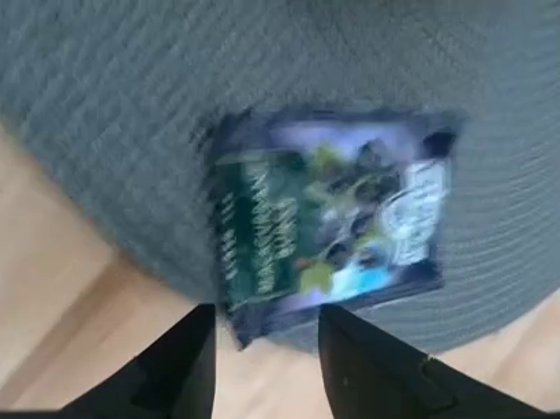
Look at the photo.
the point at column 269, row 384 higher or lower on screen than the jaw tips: lower
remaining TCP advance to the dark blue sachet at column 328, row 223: 0.021 m
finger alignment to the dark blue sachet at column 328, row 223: right by 0.017 m / up by 0.020 m
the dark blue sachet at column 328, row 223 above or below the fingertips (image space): above
